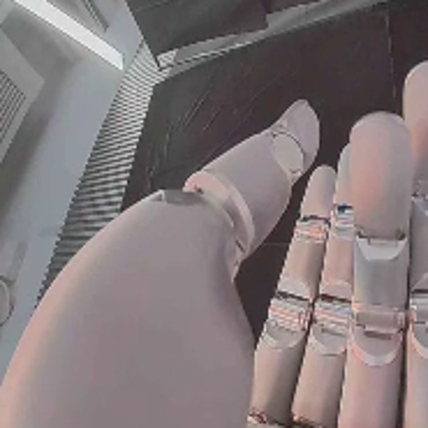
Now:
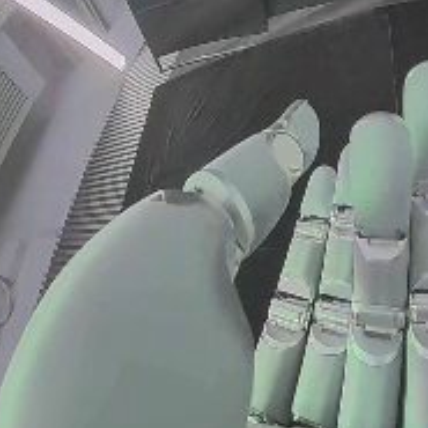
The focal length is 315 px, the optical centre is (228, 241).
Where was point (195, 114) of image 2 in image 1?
[194, 112]
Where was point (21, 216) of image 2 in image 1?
[21, 215]
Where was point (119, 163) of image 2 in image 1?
[118, 160]
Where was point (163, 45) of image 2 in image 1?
[161, 42]
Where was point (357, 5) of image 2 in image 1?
[355, 2]
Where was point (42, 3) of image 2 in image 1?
[42, 3]
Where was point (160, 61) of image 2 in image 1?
[159, 58]
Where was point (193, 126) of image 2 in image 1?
[192, 123]
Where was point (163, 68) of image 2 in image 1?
[161, 65]
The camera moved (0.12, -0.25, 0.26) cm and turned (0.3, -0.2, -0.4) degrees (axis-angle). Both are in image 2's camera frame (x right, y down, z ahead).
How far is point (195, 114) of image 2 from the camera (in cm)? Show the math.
Match in image 1: (194, 112)
Lens distortion: too large to triangulate
Depth ≈ 124.6 cm
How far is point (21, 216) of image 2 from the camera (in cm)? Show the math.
Match in image 1: (21, 215)
Lens distortion: too large to triangulate
Depth ≈ 155.8 cm
